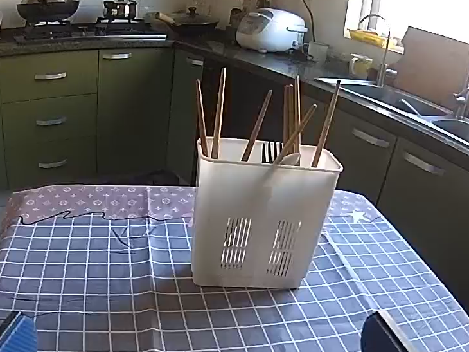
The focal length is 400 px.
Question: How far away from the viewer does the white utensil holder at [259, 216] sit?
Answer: approximately 39.5 centimetres

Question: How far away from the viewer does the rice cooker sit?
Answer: approximately 164.6 centimetres

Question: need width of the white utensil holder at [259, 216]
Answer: approximately 13.7 centimetres

